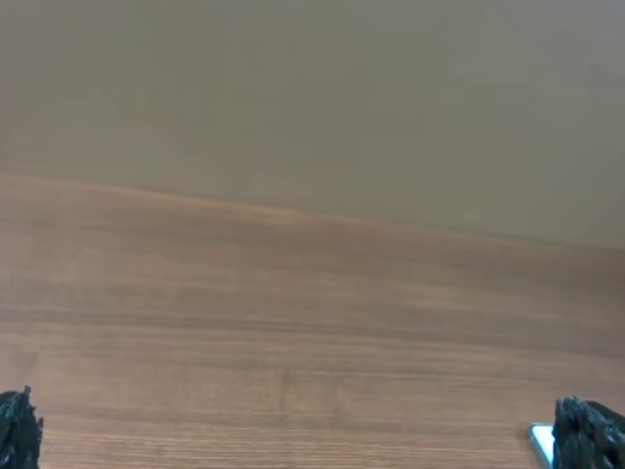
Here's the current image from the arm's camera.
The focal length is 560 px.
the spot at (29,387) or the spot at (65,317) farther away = the spot at (65,317)
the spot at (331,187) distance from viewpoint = 0.656 m
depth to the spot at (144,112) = 0.585 m
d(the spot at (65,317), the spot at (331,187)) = 0.344 m
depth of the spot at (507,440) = 0.383 m
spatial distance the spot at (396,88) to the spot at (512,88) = 0.136 m
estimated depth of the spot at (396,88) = 0.609 m
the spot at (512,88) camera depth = 0.628 m
